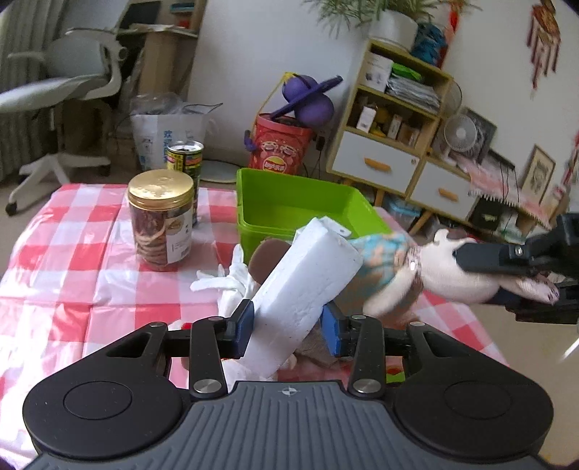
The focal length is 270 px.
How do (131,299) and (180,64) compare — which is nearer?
(131,299)

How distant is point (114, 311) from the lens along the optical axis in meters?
0.251

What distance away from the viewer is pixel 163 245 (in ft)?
0.985

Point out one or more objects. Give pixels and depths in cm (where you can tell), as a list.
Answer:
- drink can (185, 159): 33.3 cm
- white foam block (304, 289): 12.9 cm
- empty green bin (300, 206): 53.7 cm
- gold-lidded cookie jar (161, 217): 27.5 cm
- brown disc (268, 260)

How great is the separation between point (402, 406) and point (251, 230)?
0.950ft

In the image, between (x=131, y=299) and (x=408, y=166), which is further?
(x=408, y=166)

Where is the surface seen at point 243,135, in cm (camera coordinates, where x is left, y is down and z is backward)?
(23.3, -56.3, -130.1)

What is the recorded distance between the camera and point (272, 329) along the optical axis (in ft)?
0.440

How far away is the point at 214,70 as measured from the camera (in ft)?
3.658

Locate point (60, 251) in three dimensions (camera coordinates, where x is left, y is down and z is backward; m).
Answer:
(0.325, 0.010, -0.284)

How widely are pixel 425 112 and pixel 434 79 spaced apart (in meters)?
0.198

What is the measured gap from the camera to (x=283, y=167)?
3.770 feet

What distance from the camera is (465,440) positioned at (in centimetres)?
3.5

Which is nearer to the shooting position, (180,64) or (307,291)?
(307,291)

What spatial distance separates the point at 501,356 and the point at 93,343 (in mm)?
580

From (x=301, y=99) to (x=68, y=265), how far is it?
37.95 inches

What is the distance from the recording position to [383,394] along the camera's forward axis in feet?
0.187

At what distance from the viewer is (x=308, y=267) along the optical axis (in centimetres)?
12.7
